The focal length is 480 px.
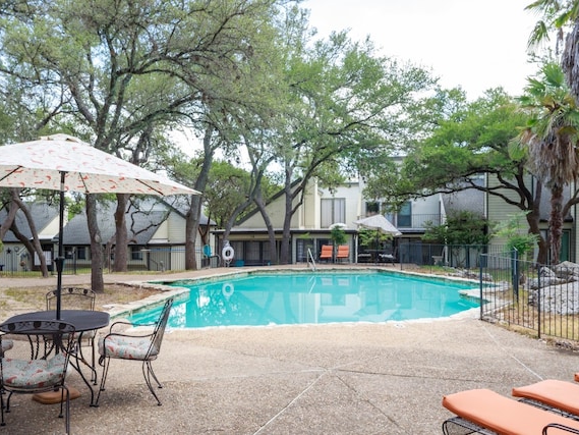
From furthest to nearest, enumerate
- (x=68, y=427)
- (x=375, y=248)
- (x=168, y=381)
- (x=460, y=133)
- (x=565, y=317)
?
(x=375, y=248), (x=460, y=133), (x=565, y=317), (x=168, y=381), (x=68, y=427)

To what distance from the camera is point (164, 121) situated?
1396cm

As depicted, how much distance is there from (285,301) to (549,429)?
1178cm

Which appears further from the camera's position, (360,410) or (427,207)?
(427,207)

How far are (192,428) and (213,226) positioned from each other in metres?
29.1

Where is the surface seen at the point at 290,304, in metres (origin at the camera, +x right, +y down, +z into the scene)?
(0.03, 2.45, 13.73)

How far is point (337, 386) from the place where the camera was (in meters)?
4.58

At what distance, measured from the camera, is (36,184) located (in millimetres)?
5290

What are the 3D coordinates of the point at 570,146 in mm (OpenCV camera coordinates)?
(7159, -1816, 12373)

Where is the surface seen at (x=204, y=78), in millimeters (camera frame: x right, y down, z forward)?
(-2024, -3278, 11450)

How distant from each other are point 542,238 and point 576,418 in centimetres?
2018

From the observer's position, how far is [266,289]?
16.5m

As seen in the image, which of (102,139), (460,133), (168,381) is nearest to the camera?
(168,381)

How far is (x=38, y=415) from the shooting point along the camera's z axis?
149 inches

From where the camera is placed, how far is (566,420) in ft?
9.21

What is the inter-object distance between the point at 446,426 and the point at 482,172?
63.4 feet

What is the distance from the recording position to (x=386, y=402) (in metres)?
4.13

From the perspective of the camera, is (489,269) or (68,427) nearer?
(68,427)

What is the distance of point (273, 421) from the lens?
146 inches

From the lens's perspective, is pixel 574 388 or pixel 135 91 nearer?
pixel 574 388

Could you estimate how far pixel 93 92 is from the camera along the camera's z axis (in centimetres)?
1263

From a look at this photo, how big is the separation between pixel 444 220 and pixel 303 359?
73.4 feet

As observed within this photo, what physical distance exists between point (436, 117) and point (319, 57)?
6447mm
